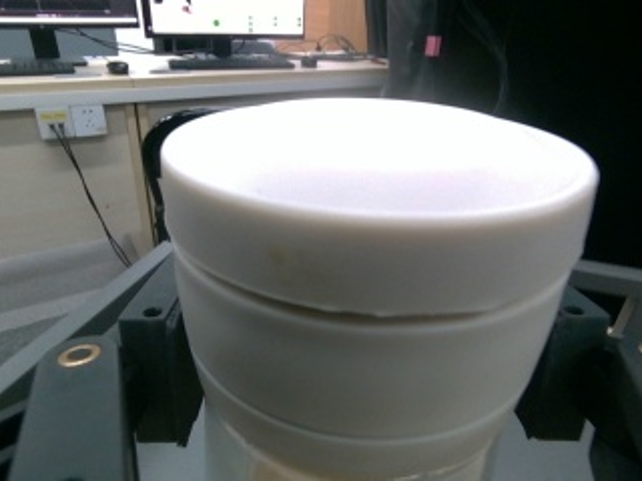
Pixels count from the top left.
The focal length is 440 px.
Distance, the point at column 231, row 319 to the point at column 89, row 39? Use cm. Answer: 179.4 cm
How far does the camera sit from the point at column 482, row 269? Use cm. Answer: Maybe 5.2 cm.
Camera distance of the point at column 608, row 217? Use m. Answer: Roughly 1.203 m.
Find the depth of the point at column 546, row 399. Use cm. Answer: The camera is 8.0 cm from the point at column 546, row 399.
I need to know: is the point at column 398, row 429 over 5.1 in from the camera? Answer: no
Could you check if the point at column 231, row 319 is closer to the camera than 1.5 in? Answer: no
